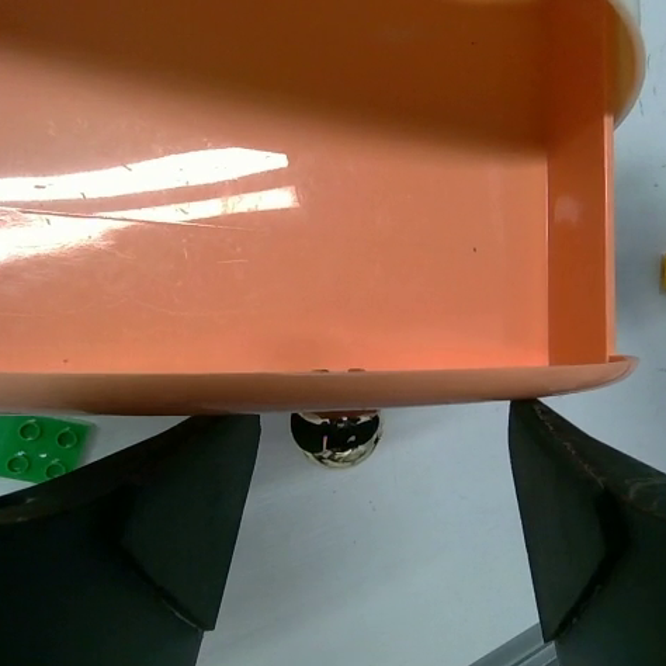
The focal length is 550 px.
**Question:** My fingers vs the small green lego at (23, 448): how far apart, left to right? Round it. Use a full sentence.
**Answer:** The side offset from the fingertips to the small green lego at (23, 448) works out to 18 centimetres to the left.

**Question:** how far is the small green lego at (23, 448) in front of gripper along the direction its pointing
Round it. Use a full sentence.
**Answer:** Counting only the direction the gripper points, the small green lego at (23, 448) is ahead of the jaw tips by 4 centimetres.

